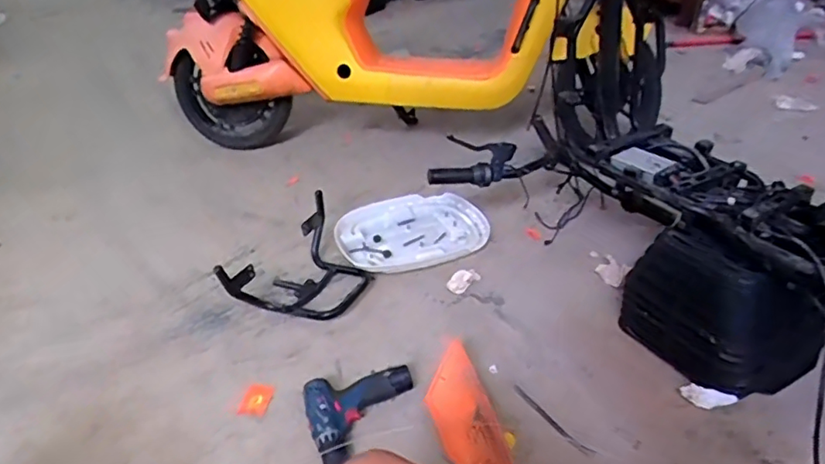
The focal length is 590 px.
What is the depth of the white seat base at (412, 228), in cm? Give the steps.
Opposite edges: (338, 249), (485, 216)
Actual size ≈ 37.7 cm
Size in pixels = √((485 − 338)² + (249 − 216)²) = 151 px
Distance from the camera = focal length × actual size ÷ size in pixels = 590 × 37.7 ÷ 151 = 147.3 cm
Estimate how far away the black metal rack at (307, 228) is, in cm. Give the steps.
Opposite edges: (215, 275), (323, 195)
Actual size ≈ 29.2 cm
Size in pixels = √((323 − 215)² + (275 − 195)²) = 134 px
Distance from the camera = focal length × actual size ÷ size in pixels = 590 × 29.2 ÷ 134 = 128.6 cm
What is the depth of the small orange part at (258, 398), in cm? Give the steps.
Opposite edges: (237, 412), (273, 387)
Actual size ≈ 8.2 cm
Size in pixels = √((273 − 237)² + (412 − 387)²) = 44 px
Distance from the camera = focal length × actual size ÷ size in pixels = 590 × 8.2 ÷ 44 = 110.0 cm
